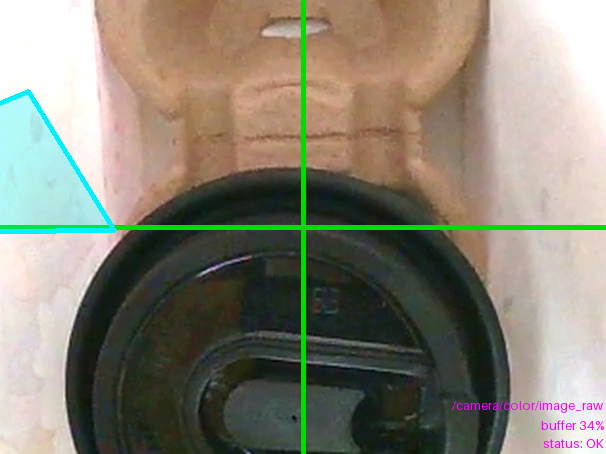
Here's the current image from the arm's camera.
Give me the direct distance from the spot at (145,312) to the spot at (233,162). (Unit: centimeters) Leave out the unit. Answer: 10.3
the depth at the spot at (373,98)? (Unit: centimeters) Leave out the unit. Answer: 23.7
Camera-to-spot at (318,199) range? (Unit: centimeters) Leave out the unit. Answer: 15.1
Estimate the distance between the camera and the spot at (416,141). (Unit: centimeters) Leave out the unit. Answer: 24.0
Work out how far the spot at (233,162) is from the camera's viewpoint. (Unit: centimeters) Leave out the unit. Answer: 24.2
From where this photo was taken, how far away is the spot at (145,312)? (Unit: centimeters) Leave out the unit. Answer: 14.7
